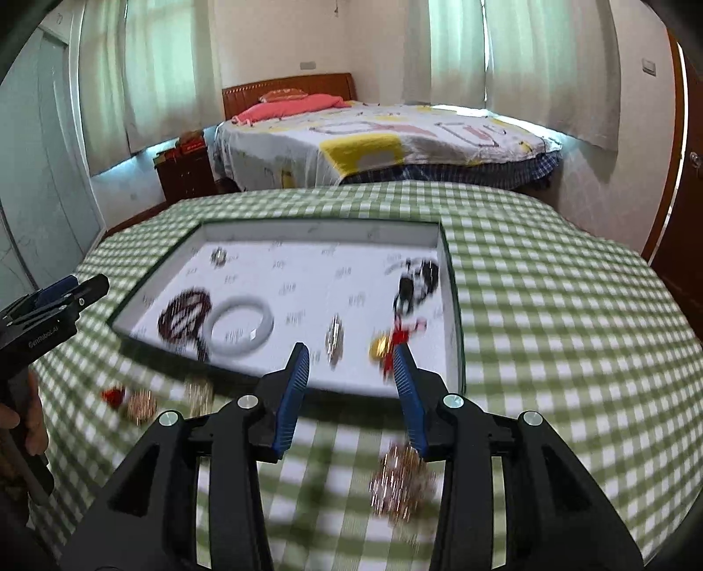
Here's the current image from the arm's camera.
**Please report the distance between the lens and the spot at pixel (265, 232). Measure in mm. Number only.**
339

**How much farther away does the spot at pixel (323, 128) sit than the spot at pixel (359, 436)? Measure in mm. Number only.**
601

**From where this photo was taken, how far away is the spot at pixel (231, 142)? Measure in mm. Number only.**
1386

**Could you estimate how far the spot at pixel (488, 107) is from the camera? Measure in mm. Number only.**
1343

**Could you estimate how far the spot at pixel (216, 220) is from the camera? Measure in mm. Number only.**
345

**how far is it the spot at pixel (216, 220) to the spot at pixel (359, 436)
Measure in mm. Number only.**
332

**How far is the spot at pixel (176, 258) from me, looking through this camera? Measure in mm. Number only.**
305

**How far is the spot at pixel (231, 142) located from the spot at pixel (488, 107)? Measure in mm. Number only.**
1665

